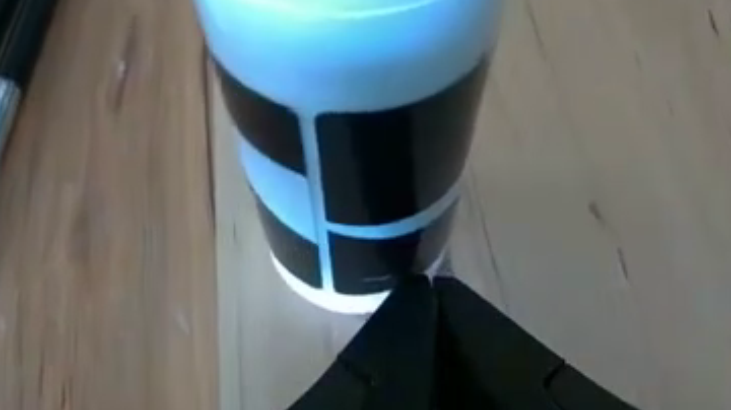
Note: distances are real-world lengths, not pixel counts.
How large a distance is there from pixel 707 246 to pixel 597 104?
0.04m

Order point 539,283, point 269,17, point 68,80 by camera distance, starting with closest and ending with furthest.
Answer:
point 269,17 → point 539,283 → point 68,80

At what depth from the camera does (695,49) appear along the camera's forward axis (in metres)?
0.15

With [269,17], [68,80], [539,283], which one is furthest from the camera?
[68,80]

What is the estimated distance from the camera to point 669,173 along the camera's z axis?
0.14 meters

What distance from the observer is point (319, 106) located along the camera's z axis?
0.243ft

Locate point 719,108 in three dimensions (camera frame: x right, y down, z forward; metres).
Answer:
(0.078, -0.021, 0.143)

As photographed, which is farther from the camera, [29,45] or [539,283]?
[29,45]

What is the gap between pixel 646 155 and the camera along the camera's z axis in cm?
13.7

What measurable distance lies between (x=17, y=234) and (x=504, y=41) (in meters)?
0.11

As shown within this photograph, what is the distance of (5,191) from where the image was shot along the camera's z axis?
0.437 feet

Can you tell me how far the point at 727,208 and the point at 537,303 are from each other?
46mm

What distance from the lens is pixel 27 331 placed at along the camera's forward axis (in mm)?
119

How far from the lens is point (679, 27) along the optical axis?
6.09 inches

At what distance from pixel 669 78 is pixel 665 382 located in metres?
0.07

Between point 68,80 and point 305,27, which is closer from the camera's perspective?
point 305,27

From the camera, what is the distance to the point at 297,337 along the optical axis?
0.12 m

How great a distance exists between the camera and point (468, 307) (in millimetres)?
93

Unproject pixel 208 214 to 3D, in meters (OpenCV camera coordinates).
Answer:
(-0.031, 0.002, 0.130)

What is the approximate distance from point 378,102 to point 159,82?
0.09 metres

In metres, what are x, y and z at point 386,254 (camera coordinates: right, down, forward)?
(0.003, 0.008, 0.101)

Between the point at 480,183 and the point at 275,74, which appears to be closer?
the point at 275,74

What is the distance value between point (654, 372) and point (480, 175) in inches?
1.93
